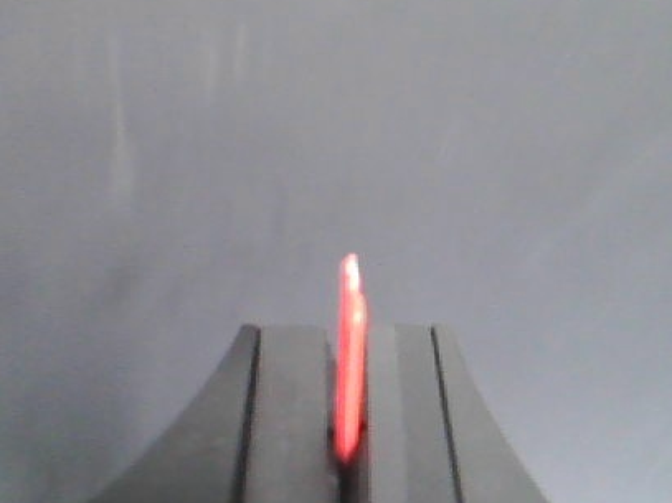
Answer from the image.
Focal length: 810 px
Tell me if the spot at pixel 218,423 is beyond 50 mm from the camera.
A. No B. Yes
B.
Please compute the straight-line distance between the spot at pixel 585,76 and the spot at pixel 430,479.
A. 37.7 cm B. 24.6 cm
B.
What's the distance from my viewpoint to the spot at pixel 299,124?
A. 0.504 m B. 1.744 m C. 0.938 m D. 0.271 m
D.
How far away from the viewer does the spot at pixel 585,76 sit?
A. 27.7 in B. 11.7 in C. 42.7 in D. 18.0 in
B.
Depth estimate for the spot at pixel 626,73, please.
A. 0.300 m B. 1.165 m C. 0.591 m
A.
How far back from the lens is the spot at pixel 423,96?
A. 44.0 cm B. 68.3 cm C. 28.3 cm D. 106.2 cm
C.
